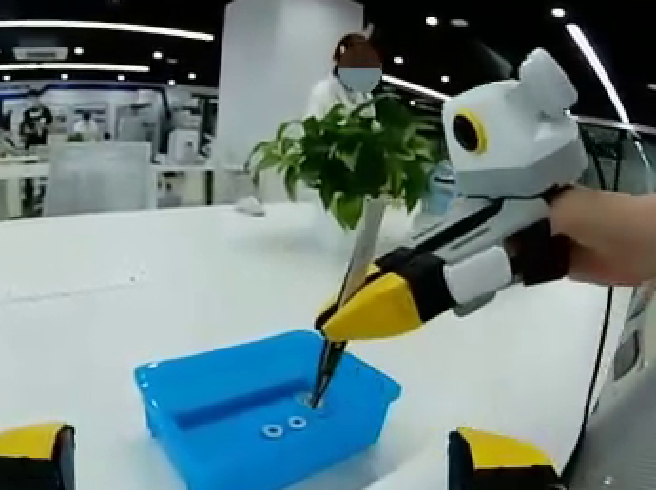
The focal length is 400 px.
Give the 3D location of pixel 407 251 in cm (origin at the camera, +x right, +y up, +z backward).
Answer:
(4.6, -0.4, -22.8)

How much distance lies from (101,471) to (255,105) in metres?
3.289

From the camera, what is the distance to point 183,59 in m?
4.452

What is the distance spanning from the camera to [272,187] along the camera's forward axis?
251.7 centimetres

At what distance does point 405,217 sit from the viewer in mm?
1351

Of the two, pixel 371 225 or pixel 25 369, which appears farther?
pixel 25 369

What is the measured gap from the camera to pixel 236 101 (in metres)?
3.373

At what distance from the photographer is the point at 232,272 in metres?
0.662

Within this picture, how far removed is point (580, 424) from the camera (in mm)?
316

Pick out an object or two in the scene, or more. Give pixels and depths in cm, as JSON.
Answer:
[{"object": "washers", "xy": [272, 430], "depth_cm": 29.5}, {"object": "tweezers", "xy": [326, 369], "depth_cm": 20.9}, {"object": "blue container", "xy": [223, 470], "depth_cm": 19.0}]

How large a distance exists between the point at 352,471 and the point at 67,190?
156.8cm

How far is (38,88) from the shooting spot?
3705mm

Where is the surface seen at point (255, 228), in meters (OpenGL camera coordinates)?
(-0.181, 0.040, -0.999)

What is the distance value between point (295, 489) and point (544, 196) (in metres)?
0.240

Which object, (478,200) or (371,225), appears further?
(478,200)

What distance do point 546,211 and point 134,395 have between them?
343 mm

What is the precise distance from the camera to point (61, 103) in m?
3.892

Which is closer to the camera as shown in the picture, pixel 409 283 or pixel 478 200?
pixel 409 283
